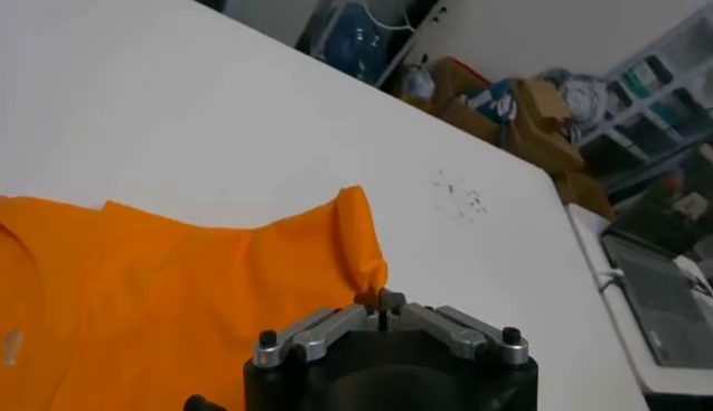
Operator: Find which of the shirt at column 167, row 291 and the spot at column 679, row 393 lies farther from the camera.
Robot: The spot at column 679, row 393
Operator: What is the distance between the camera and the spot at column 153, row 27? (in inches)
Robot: 15.4 inches
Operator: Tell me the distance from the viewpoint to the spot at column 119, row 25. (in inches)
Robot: 14.5 inches
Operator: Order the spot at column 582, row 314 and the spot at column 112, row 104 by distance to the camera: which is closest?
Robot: The spot at column 112, row 104
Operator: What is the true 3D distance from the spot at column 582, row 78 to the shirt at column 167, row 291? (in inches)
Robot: 99.9 inches
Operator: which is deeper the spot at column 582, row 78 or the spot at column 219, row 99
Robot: The spot at column 582, row 78
